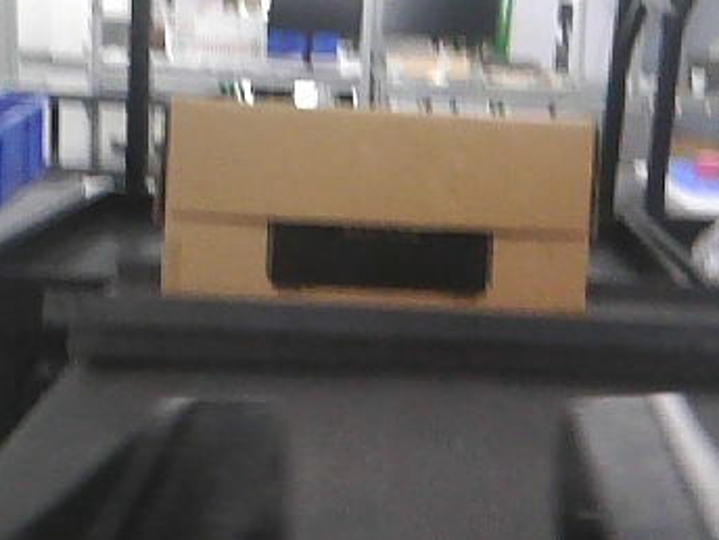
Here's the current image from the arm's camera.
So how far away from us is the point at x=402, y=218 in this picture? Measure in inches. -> 43.3 in
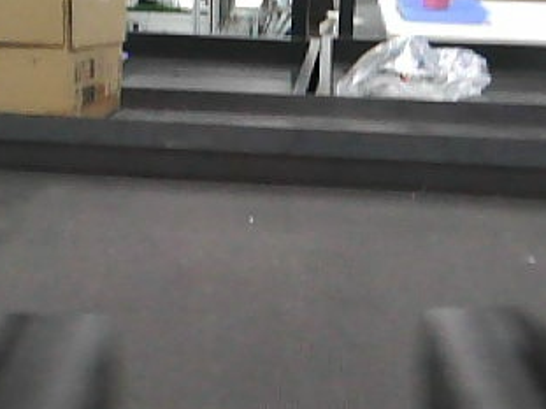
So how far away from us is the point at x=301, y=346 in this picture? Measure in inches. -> 29.7 in
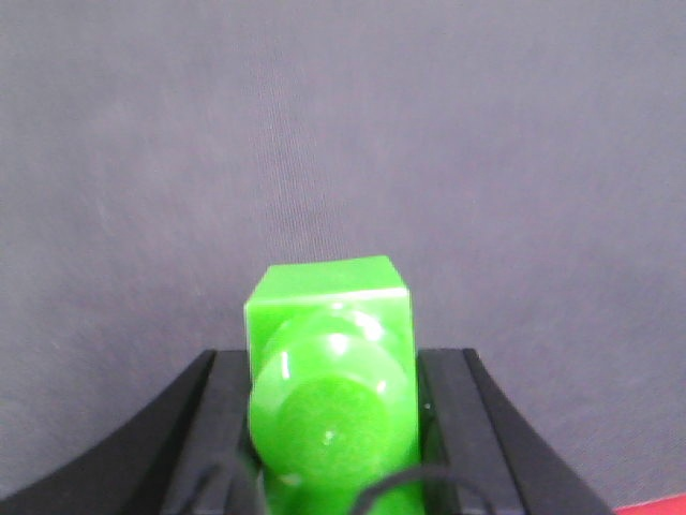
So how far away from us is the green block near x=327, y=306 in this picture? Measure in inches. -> 3.9 in
